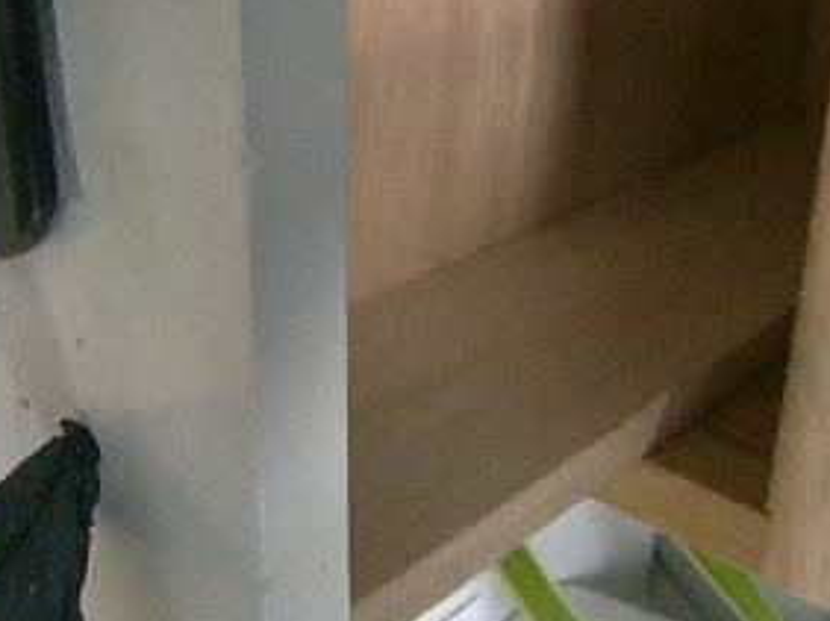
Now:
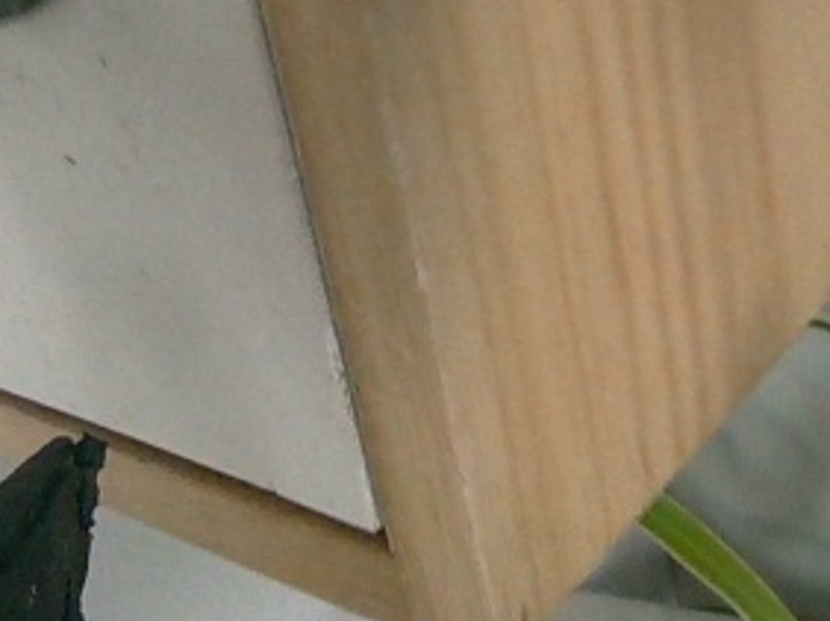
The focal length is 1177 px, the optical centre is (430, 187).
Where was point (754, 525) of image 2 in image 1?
hidden
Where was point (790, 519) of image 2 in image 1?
hidden
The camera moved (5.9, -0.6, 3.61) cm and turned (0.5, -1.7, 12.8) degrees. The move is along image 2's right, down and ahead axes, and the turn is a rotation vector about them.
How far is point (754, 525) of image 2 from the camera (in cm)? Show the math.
Same point in image 1: hidden, so can't triangulate
Depth ≈ 49.3 cm
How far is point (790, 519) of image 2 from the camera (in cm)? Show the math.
Same point in image 1: hidden, so can't triangulate
Depth ≈ 47.9 cm
